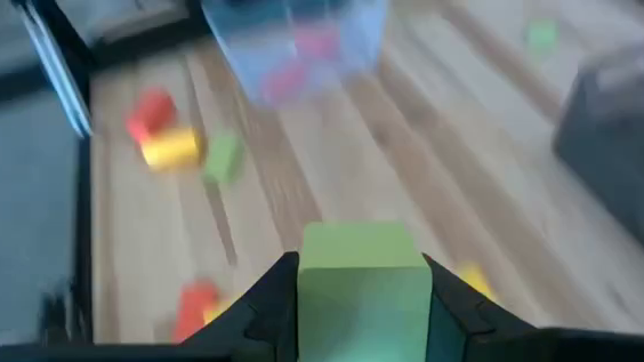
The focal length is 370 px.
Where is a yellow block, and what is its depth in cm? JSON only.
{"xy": [172, 149], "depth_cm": 40.7}
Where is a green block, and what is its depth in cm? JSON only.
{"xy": [365, 280], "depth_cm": 8.1}
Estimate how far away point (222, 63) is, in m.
0.52
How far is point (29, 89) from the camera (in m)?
0.52
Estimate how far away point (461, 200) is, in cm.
34.9
